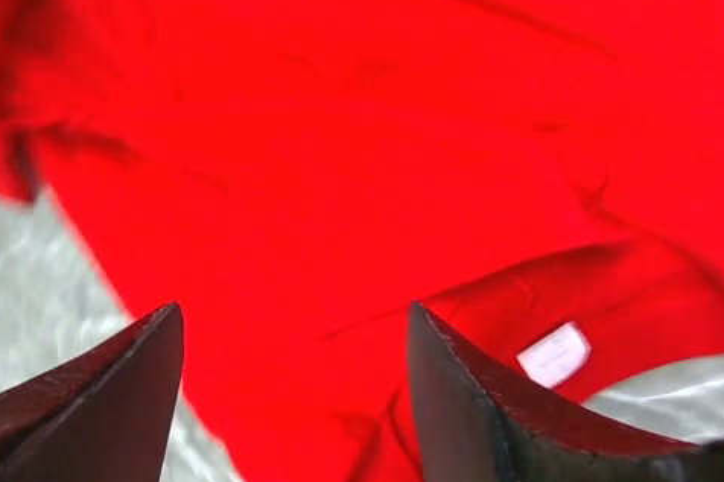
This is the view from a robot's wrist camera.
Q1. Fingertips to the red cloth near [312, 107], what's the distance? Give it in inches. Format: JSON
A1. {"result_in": 5.4}

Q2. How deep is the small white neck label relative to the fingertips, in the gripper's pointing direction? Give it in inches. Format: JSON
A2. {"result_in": 1.6}

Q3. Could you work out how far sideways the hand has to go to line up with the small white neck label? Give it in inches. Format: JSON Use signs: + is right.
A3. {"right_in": 4.2}

